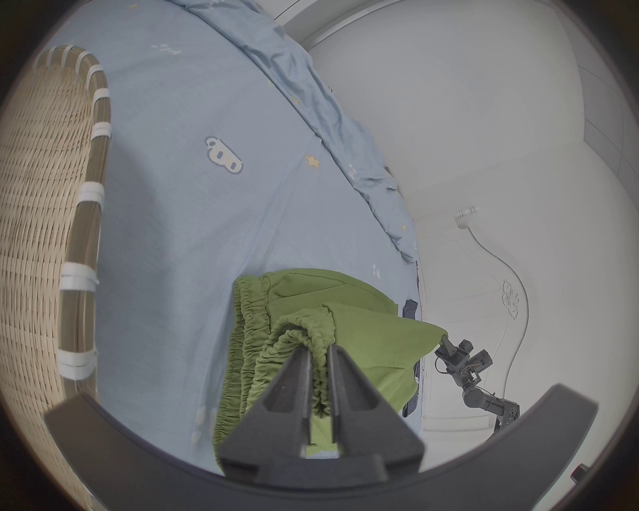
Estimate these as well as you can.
| the surface at (x=391, y=268) camera distance | 58 cm. |
| the surface at (x=452, y=240) or the surface at (x=380, y=261) in front | The surface at (x=380, y=261). |
| the surface at (x=450, y=146) depth value | 110 cm. |
| true distance the surface at (x=391, y=268) to the surface at (x=264, y=194) | 52 cm. |
